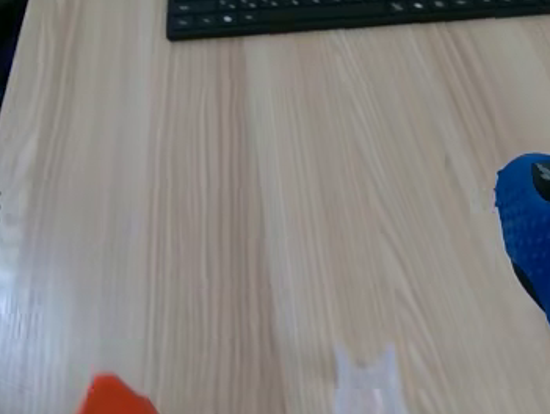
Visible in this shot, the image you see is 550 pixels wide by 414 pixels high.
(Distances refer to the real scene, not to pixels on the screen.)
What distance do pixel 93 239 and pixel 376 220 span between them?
0.633 feet

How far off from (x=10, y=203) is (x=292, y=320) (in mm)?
222

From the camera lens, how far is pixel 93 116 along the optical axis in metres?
0.49

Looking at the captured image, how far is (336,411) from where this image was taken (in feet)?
1.14

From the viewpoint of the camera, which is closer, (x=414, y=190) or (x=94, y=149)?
(x=414, y=190)

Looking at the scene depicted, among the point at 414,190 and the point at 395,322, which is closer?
the point at 395,322

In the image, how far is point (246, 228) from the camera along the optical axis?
42.1cm

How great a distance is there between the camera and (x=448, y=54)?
0.51 m

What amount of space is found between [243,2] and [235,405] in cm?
35.4

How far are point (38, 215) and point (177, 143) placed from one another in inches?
4.38

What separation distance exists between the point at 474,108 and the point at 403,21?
116 millimetres

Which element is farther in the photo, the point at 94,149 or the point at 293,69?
the point at 293,69

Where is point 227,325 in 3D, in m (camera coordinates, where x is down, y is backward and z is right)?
(0.071, -0.381, -0.028)

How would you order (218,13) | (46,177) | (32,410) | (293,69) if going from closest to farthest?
1. (32,410)
2. (46,177)
3. (293,69)
4. (218,13)

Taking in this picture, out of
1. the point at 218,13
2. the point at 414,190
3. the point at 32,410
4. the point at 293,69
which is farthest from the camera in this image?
the point at 218,13

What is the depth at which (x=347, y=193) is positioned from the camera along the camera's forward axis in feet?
1.41

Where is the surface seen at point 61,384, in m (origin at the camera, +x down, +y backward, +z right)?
(0.102, -0.367, -0.123)

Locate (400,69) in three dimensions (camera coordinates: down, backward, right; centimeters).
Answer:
(-11.4, -50.0, 10.4)

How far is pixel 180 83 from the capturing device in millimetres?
507

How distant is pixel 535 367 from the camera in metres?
0.35

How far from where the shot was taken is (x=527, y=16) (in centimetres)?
52.9

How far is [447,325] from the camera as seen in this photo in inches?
14.57

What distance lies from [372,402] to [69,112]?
32.3cm
